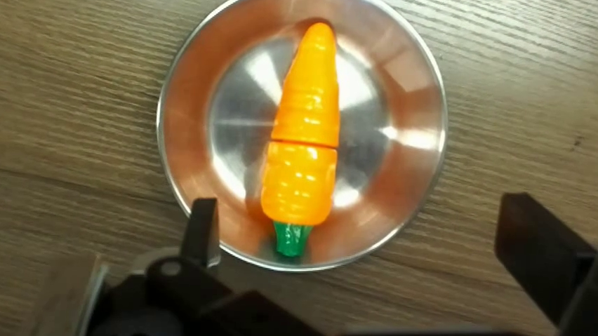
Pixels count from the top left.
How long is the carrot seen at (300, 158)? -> 115 mm
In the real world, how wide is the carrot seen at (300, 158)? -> 32 mm
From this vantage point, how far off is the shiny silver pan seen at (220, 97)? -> 265 mm
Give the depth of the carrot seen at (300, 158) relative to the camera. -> 240 mm
